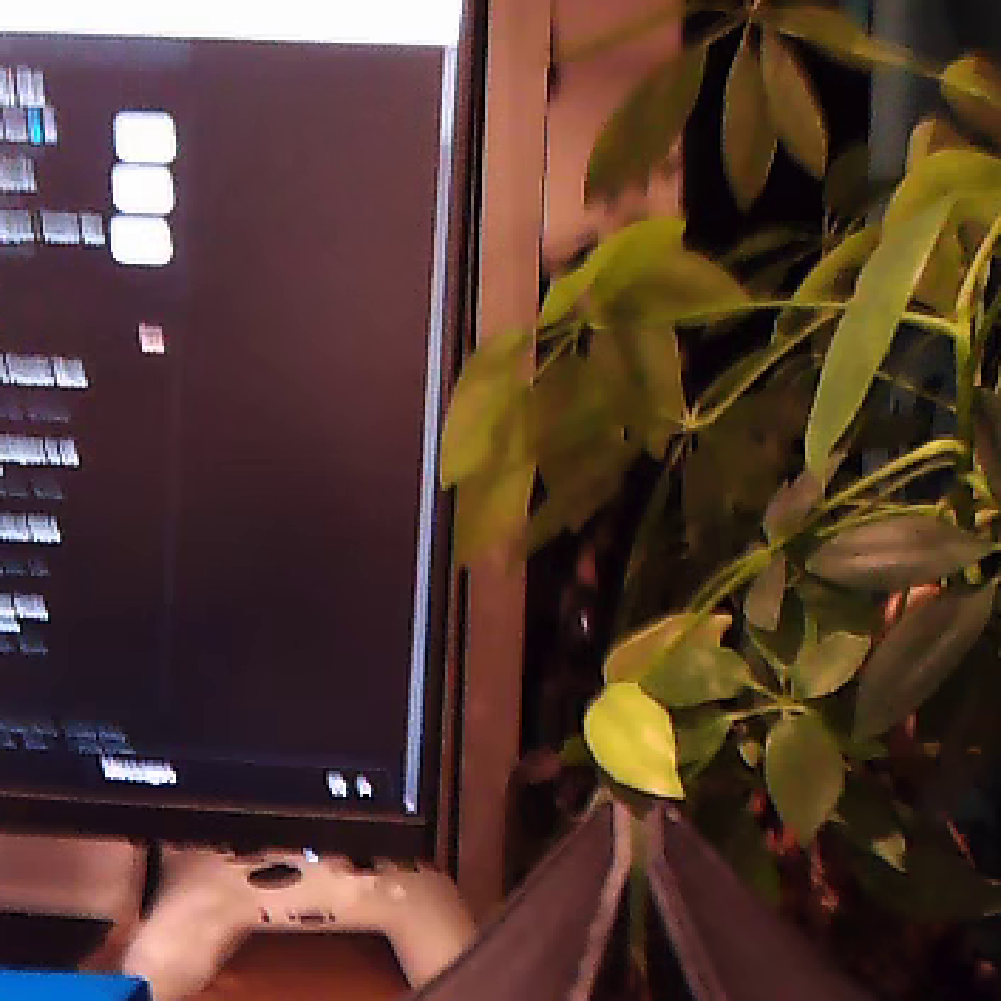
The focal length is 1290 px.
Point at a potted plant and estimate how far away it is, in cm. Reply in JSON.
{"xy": [965, 469], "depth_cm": 44.1}
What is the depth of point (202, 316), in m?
0.473
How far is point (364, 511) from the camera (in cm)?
47.2
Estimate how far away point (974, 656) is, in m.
0.428
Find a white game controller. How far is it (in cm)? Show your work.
Pixel: (219, 900)
Edges: (136, 935), (457, 899)
Apparent size = sqrt((457 - 136)^2 + (935 - 899)^2) = 323 px
True size: about 14.3 cm
Depth = focal length * true size / apparent size = 1290 * 14.3 / 323 = 57.1 cm
